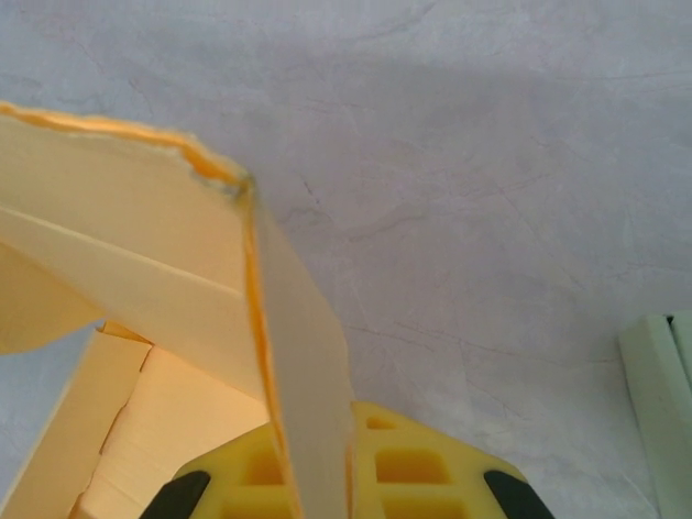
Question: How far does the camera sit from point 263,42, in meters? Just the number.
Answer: 0.300

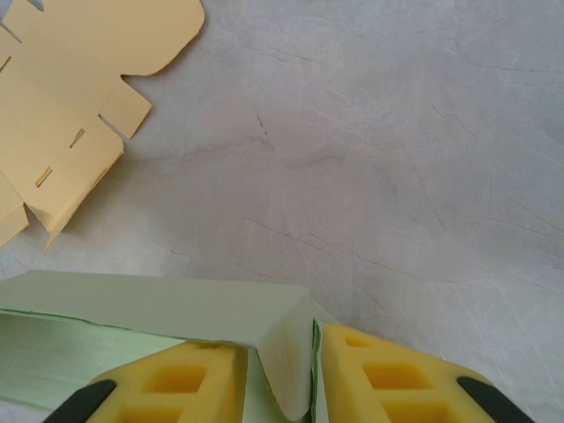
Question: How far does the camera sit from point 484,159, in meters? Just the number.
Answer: 0.210

